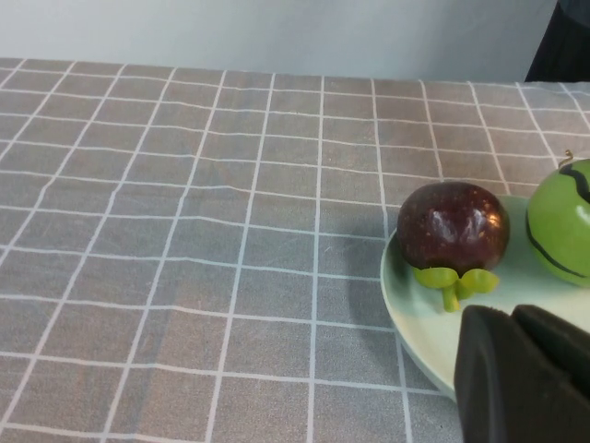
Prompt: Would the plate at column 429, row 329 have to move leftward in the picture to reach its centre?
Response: yes

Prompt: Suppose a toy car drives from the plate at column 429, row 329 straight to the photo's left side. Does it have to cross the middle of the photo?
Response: yes

